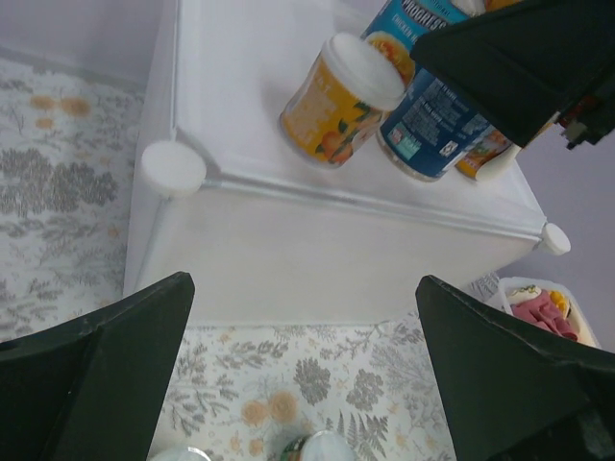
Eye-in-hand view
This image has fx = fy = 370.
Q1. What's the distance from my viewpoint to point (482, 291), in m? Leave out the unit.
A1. 0.815

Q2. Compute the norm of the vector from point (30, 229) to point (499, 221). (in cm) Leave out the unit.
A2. 53.1

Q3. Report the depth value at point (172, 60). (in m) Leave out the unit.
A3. 0.263

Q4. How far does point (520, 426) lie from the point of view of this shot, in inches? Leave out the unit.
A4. 3.1

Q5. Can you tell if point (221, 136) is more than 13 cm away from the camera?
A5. Yes

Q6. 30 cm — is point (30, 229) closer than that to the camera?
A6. No

